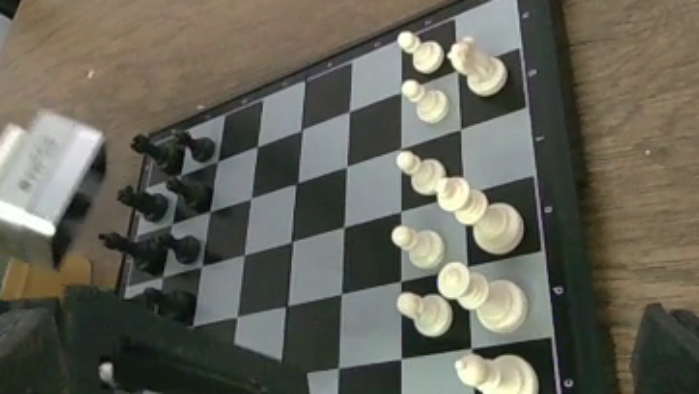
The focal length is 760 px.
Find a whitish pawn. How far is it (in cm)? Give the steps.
Pixel: (425, 55)
Endpoints: (402, 31), (439, 68)
Size in the image = √((439 − 402)² + (68 − 31)²) = 52 px
Physical size ≈ 2.5 cm
Depth = focal length × physical size / size in the image = 760 × 2.5 / 52 = 36.5 cm
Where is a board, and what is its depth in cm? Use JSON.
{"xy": [302, 277], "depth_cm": 35.2}
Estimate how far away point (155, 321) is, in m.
0.22
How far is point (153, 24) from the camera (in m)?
0.61
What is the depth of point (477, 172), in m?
0.32
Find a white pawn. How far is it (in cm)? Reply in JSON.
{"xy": [506, 379], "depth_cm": 25.5}
